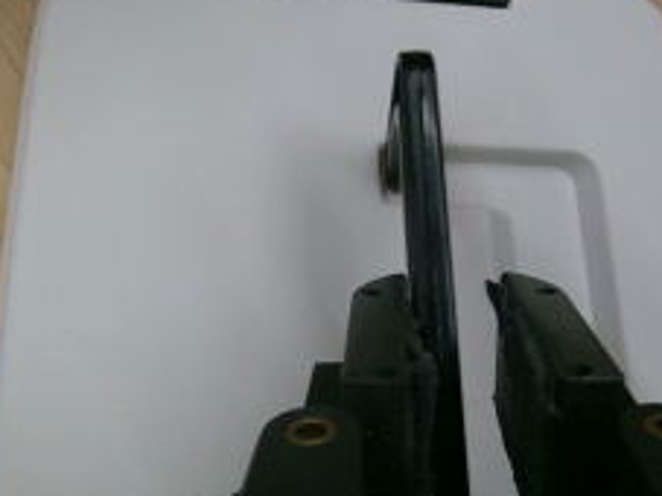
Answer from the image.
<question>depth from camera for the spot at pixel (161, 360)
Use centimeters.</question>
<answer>Close to 14 centimeters.</answer>
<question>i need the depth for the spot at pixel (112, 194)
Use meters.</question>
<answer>Its depth is about 0.15 meters.</answer>
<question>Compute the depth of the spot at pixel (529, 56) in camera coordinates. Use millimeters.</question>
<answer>174 millimeters.</answer>
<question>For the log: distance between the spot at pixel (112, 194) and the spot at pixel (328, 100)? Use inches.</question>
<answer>Just about 2 inches.</answer>
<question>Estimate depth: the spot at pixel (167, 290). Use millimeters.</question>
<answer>About 144 millimeters.</answer>
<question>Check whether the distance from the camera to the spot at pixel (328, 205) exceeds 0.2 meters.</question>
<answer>No.</answer>
